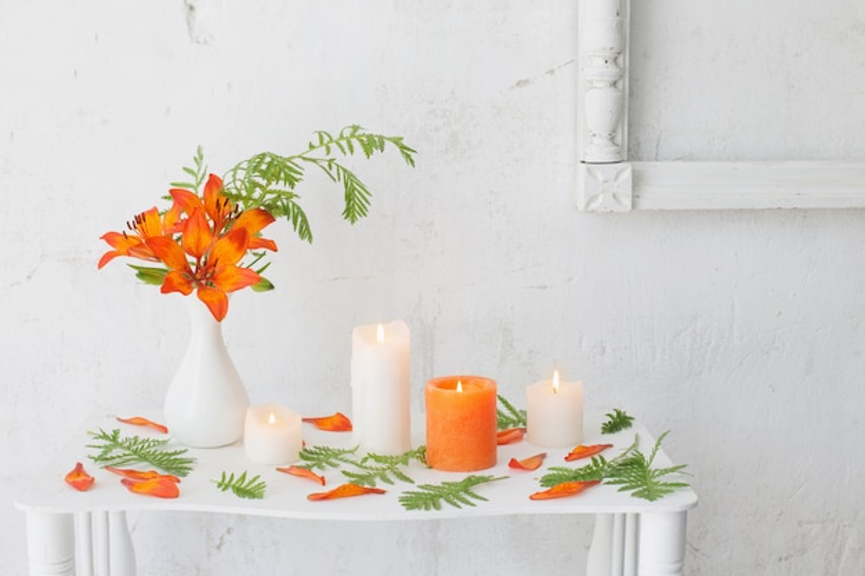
Can you measure the white pillar candle near <382, 387> to the white ceramic vase near <206, 387>, in m? 0.22
what is distance of the white pillar candle near <382, 387> to the camera
Use m. 2.02
i need the depth for the white ceramic vase near <206, 387>
Use m. 2.07
What distance separates the green leafy branch near <622, 473> from the camera, in m? 1.98
Could you estimate how far the bouquet of orange lilies near <239, 218> is from the camera, in m? 2.05
Give the depth of the orange pillar candle near <462, 423> relative to the camera. Use m. 1.99
